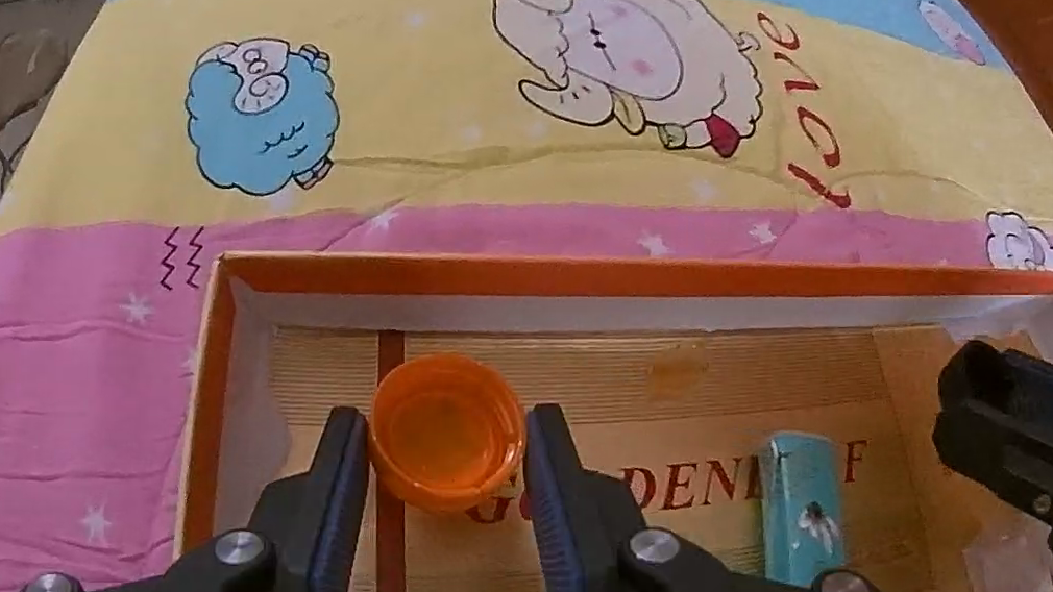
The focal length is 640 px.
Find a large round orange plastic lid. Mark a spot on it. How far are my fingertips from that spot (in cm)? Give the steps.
Where the fingertips would meet: pixel (447, 426), depth ≈ 13.1 cm
Large round orange plastic lid: pixel (445, 433), depth ≈ 12.2 cm
Forward = object depth - fingertip depth = 12.2 - 13.1 = -0.9 cm
Right of the fingertips ≈ 0.0 cm
Down from the fingertips ≈ -0.1 cm
Distance = √(forward² + right² + down²) = √((-0.9)² + 0.0² + (-0.1)²) = 0.9 cm
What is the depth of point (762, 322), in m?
0.16
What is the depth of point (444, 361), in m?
0.12
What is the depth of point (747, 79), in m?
0.23
